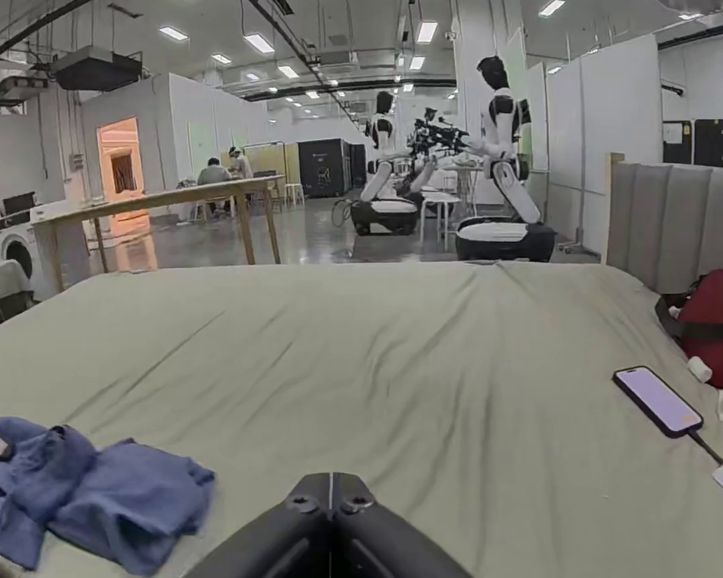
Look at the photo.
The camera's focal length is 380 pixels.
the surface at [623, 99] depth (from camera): 221 cm
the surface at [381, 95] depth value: 375 cm
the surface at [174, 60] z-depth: 724 cm
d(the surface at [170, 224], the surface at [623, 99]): 736 cm
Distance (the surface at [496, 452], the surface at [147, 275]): 135 cm
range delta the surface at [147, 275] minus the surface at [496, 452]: 90 cm
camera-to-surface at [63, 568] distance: 21 cm
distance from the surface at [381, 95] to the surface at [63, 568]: 427 cm
